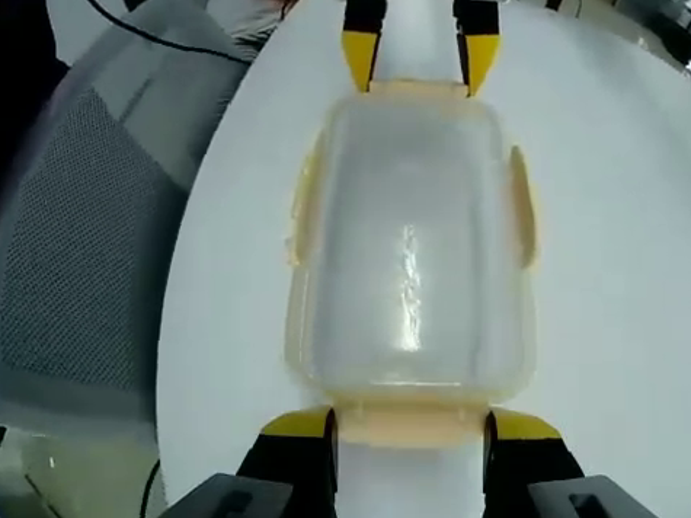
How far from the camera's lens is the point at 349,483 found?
0.539 ft

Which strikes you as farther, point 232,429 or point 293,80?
point 293,80

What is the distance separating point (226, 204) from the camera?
251mm

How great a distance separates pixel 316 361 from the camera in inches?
7.41

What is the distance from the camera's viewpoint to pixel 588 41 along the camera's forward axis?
309 mm

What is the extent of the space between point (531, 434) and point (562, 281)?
0.162 metres

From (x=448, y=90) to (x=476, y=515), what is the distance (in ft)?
0.934

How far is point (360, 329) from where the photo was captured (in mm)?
184

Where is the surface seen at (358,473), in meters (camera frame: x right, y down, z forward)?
(0.002, 0.139, 0.166)

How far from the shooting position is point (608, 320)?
0.560ft

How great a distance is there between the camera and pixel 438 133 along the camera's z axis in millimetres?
207

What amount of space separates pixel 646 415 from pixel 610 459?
5.2cm

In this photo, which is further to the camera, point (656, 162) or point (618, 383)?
point (656, 162)

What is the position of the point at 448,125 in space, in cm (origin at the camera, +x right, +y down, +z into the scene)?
(7.4, -10.3, 20.9)

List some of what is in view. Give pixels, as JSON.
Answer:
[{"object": "lid", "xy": [410, 264]}, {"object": "mesh chair", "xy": [88, 258]}]

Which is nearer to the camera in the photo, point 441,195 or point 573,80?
point 441,195

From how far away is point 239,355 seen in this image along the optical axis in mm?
205

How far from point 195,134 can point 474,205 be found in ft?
0.975
